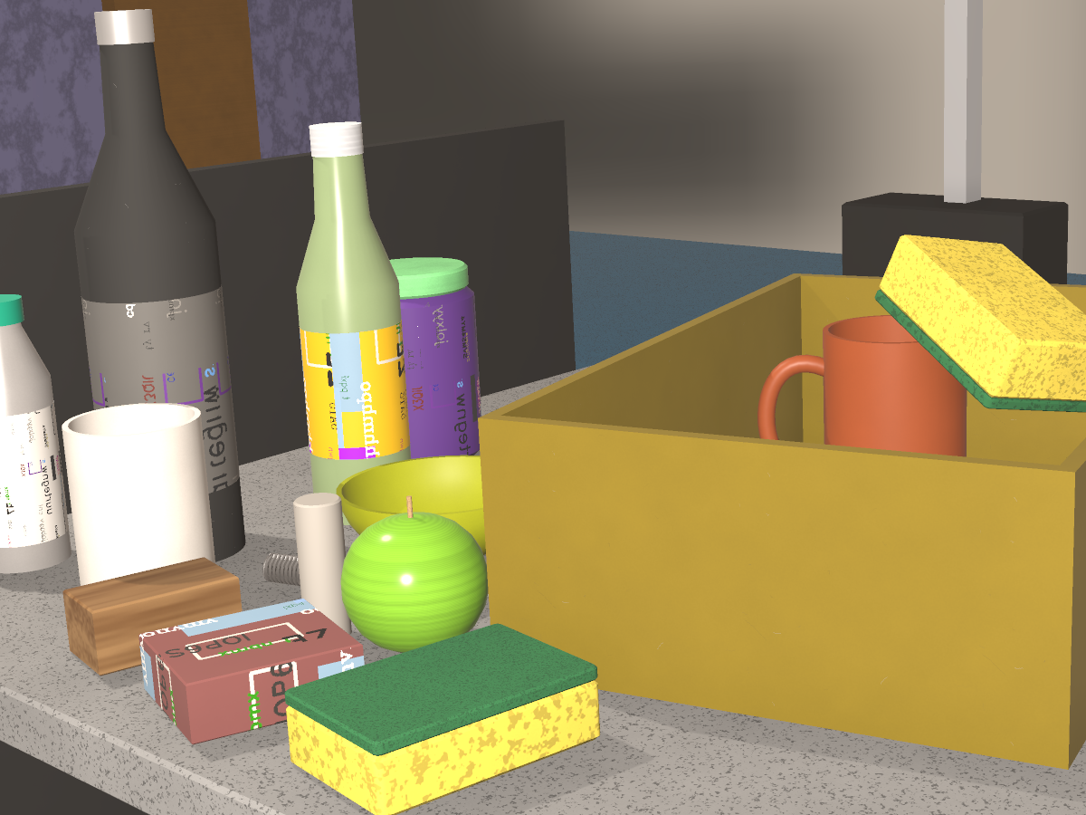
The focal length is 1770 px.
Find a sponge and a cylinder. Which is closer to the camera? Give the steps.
Sponge: pixel (442, 717), depth ≈ 68.6 cm
Cylinder: pixel (321, 553), depth ≈ 84.7 cm
Compare the depths: 68.6 < 84.7
Answer: sponge
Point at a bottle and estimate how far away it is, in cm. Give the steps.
Pixel: (349, 322)
Edges: (334, 122), (362, 470)
Apparent size = √((362 − 334)² + (470 − 122)²) = 349 px
Physical size ≈ 20.0 cm
Depth = focal length × physical size / apparent size = 1770 × 20.0 / 349 = 101.4 cm
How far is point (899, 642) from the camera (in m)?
0.711
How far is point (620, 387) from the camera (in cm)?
89.0
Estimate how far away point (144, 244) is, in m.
0.936
